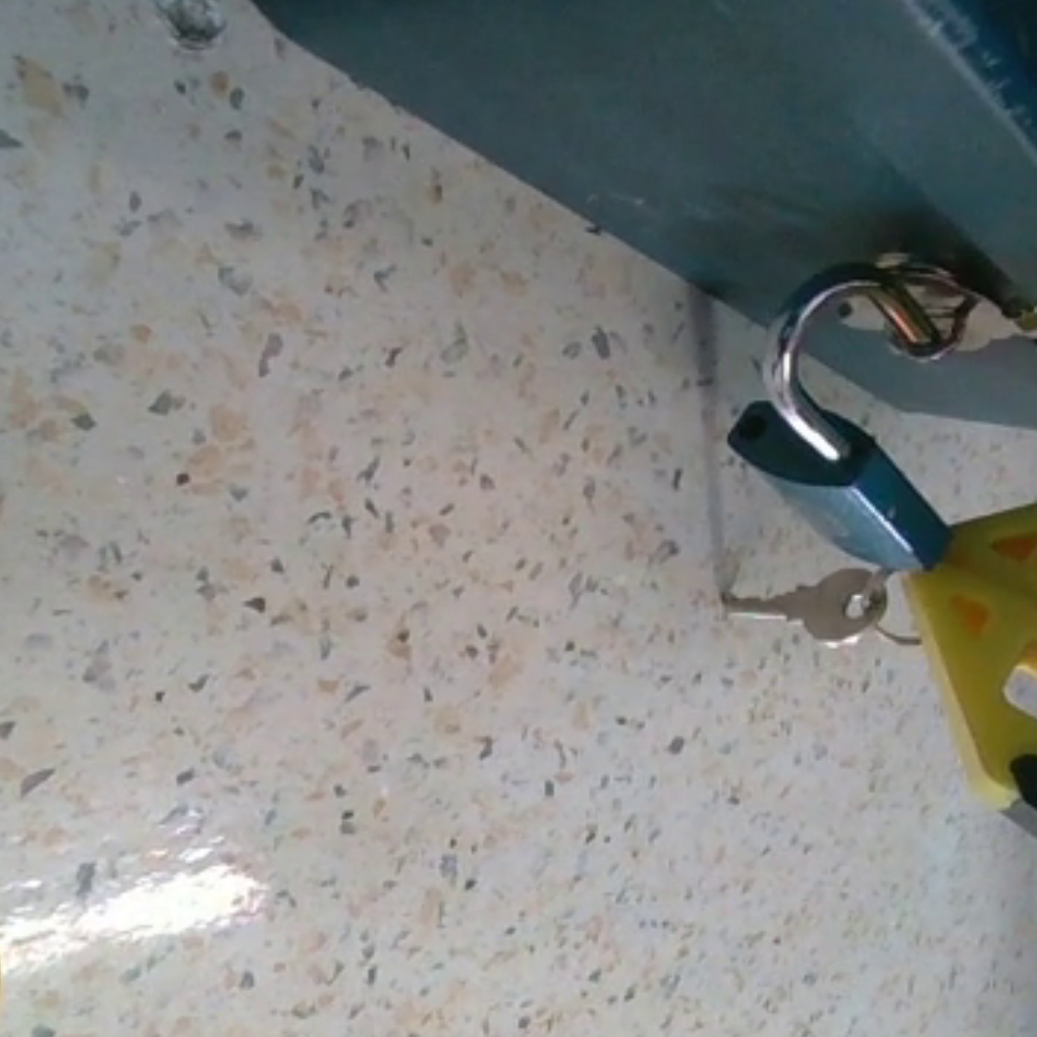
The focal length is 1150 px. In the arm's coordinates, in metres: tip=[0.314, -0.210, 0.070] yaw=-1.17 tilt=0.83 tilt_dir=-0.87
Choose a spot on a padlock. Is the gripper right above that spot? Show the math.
Padlock: at (861, 502)
Spot straight below the gripper: (198, 724)
Offset right in the image ~ 0.074 m
Offset up in the image ~ 0.020 m
Image right, in the arm's axes = (cos(yaw), sin(yaw)) = (cos(-1.17), sin(-1.17)) = (0.390, -0.921)
Image up, in the arm's axes = (-sin(yaw), cos(yaw)) = (0.921, 0.390)
Move = offset right * image right + offset up * image up = 0.074 * (0.390, -0.921) + 0.020 * (0.921, 0.390) = (0.047, -0.060) m
Goal = tip + move = (0.314, -0.210) + (0.047, -0.060) = (0.361, -0.270) m
Length of the move = sqrt(0.047**2 + (-0.060)**2) = 0.076 m
Lined up (within 0.02 m)? 0.076 >= 0.02, so no
